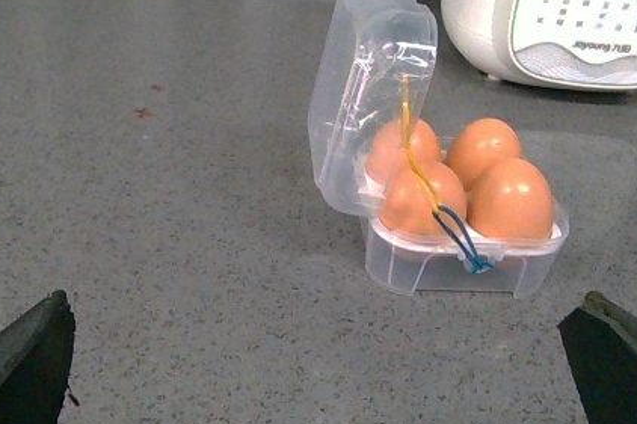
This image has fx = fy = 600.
Question: whats the distance gripper tips -> the box at (462, 266)
Reply in plain English.
Answer: My estimate: 8 inches.

